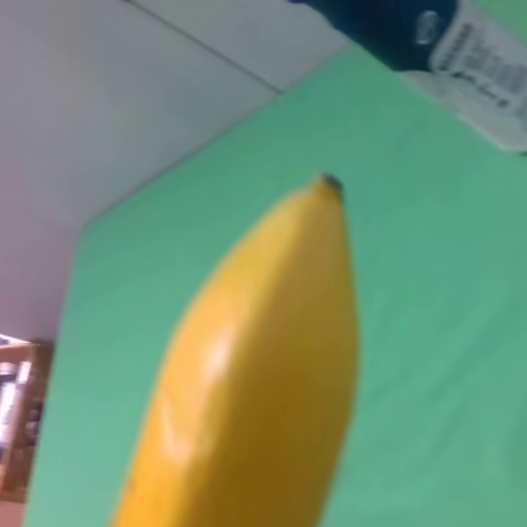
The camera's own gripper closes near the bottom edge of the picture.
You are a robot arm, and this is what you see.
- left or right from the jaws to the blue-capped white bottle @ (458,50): Right.
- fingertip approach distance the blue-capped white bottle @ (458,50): 30cm.
